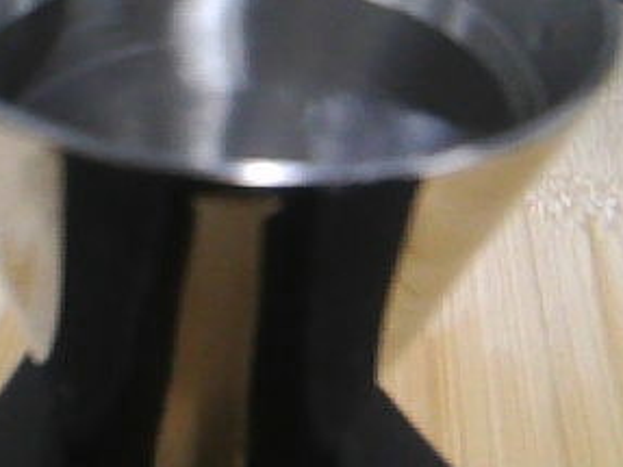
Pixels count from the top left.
> Estimate depth: the spot at (398, 411). I need it in cm. Tell me briefly.
The camera sees the spot at (398, 411) at a depth of 9.0 cm.
> Estimate depth: the spot at (276, 168). I need it in cm. Tell me briefly.
The camera sees the spot at (276, 168) at a depth of 5.2 cm.
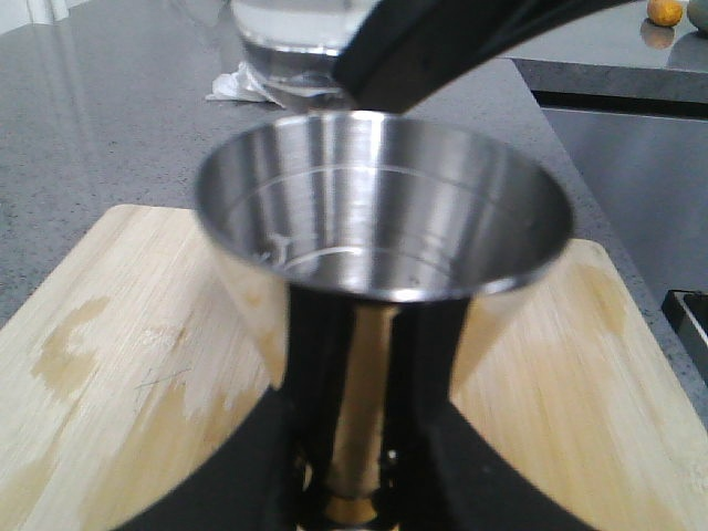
> Estimate depth: the spot at (357, 501). I need it in cm. Tell me briefly.
The camera sees the spot at (357, 501) at a depth of 8.4 cm.
> Estimate depth: the spot at (293, 138). I need it in cm. Tell me briefly.
The camera sees the spot at (293, 138) at a depth of 8.4 cm.
